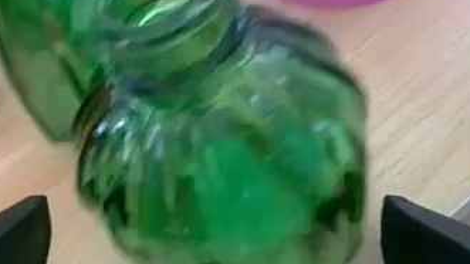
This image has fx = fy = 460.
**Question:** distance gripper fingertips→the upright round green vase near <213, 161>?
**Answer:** roughly 2.7 centimetres

